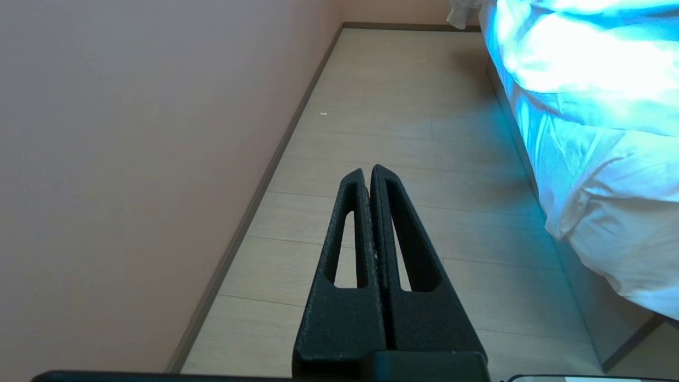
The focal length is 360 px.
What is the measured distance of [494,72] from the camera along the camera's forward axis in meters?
1.797

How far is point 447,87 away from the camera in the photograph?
1.798m

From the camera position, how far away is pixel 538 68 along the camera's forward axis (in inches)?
26.98

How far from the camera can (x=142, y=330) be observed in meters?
0.630

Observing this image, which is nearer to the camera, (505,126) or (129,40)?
(129,40)

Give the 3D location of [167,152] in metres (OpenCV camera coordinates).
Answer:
(-0.320, -0.072, 0.667)

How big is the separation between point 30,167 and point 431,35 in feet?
7.943

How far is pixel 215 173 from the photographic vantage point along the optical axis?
0.859 meters

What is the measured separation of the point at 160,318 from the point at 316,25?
1.493m

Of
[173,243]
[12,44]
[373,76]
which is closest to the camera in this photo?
[12,44]

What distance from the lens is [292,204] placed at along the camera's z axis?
44.87 inches

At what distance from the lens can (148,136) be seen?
611mm

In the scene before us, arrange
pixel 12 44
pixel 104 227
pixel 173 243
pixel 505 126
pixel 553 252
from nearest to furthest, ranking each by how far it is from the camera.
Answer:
pixel 12 44 → pixel 104 227 → pixel 173 243 → pixel 553 252 → pixel 505 126

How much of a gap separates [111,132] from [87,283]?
0.222m

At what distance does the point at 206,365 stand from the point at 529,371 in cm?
68.7

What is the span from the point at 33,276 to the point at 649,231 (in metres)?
0.770

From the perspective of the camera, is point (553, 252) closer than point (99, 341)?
No

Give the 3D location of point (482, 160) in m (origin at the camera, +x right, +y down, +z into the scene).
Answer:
(0.528, -0.111, 1.324)

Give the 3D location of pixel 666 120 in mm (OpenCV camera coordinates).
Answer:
(387, -83, 425)

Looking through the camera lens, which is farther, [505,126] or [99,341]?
[505,126]

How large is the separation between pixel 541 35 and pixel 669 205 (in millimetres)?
455

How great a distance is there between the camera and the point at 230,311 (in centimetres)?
85.9

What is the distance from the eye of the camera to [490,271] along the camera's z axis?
3.097 feet
